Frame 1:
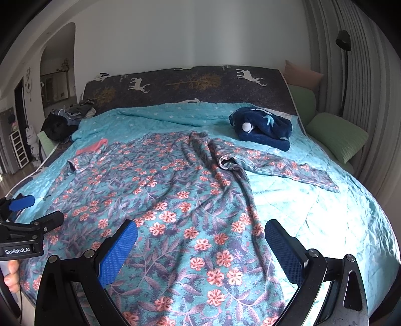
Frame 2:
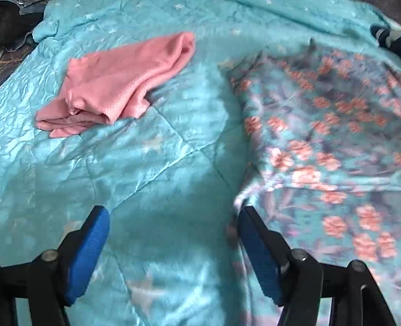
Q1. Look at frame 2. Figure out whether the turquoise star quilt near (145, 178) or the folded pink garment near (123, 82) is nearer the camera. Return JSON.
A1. {"result": "turquoise star quilt"}

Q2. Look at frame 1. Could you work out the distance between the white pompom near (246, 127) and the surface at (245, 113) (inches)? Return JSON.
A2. {"result_in": 1.9}

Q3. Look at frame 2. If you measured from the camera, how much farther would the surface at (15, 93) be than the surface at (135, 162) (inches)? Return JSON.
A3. {"result_in": 10.4}

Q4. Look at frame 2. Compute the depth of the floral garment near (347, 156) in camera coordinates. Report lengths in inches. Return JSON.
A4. {"result_in": 6.2}

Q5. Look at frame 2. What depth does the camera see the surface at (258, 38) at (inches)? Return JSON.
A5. {"result_in": 12.4}

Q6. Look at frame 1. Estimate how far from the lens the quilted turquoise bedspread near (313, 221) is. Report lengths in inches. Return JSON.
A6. {"result_in": 8.1}

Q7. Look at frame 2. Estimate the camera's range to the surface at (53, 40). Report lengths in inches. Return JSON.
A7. {"result_in": 22.1}

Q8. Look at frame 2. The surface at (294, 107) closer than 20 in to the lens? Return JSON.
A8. {"result": true}

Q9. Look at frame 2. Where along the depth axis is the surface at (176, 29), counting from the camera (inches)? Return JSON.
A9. {"result_in": 15.7}

